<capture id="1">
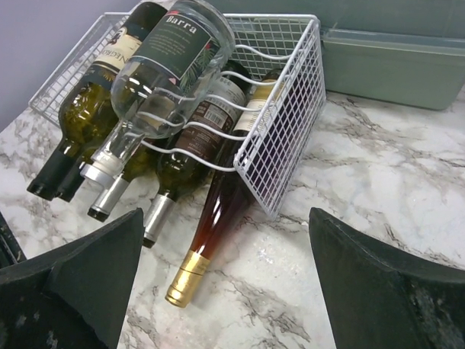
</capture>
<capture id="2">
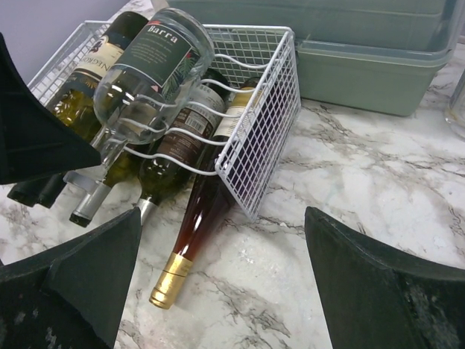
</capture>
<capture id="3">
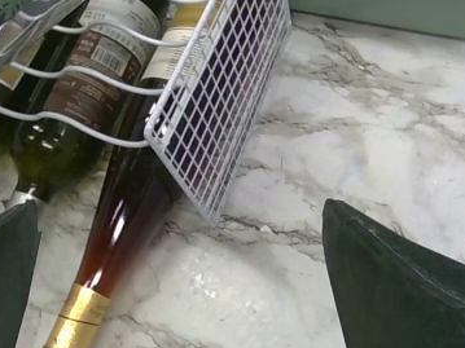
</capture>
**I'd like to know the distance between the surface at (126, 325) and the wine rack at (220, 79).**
I get 7.7 inches.

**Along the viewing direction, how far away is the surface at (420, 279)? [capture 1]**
2.4 inches, roughly.

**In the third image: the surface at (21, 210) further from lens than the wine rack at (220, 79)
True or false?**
false

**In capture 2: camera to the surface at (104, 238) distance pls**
The depth is 4.2 inches.

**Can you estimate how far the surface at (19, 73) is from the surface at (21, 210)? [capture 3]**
My estimate is 13.2 inches.

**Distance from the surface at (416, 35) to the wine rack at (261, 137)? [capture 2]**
Somewhere around 7.9 inches.

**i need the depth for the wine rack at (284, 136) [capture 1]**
Roughly 13.8 inches from the viewpoint.

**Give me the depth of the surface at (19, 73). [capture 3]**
Around 16.9 inches.

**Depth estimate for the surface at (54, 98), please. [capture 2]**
Estimated at 14.6 inches.

